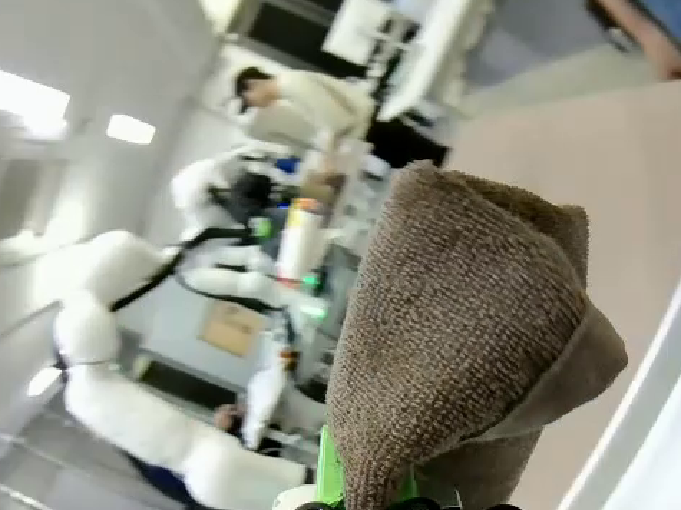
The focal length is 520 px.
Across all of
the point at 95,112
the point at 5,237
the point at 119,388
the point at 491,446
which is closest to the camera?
the point at 491,446

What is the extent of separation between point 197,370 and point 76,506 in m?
2.406

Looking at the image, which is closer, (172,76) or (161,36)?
(161,36)

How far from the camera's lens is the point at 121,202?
4455mm

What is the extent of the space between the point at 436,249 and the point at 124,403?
0.840 m

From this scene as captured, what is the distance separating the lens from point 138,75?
3.686 metres

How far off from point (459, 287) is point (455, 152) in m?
0.944

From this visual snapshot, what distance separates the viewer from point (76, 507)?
10.339 feet

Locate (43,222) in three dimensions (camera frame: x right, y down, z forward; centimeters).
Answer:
(-194.1, -24.5, 306.9)

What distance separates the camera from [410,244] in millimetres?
108

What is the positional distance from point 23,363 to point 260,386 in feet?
7.202

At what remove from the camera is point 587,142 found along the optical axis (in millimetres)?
535

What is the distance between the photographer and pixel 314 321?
2.285m

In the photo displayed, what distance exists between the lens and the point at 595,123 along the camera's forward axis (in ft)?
1.745

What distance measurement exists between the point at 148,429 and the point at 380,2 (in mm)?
4885

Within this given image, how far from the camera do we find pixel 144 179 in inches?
190.71

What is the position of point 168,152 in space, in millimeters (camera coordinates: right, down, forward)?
(-1804, -1099, 5282)

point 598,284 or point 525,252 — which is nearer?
point 525,252

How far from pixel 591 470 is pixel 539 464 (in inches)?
3.95

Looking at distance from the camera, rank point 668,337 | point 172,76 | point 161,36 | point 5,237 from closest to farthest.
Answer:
point 668,337, point 5,237, point 161,36, point 172,76

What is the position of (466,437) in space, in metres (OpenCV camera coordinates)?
(0.026, 0.037, 0.101)

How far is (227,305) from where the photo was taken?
3.138m
